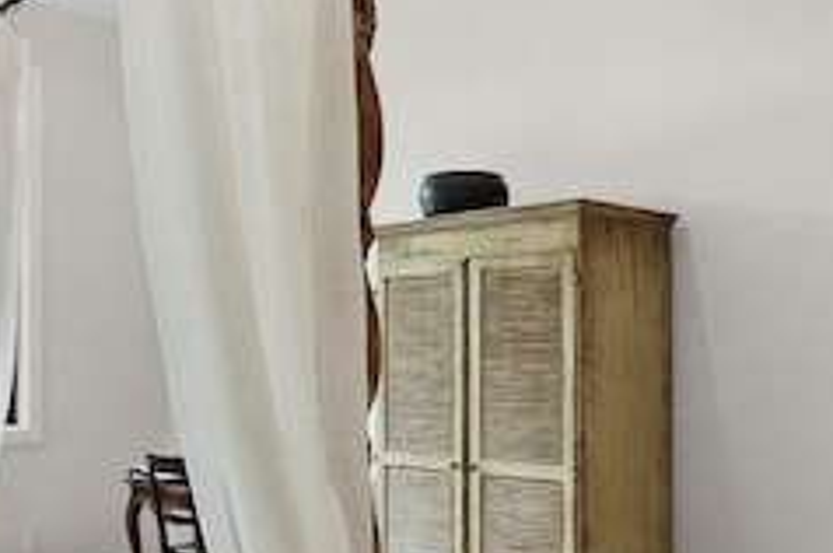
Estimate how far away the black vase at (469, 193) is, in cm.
417.2
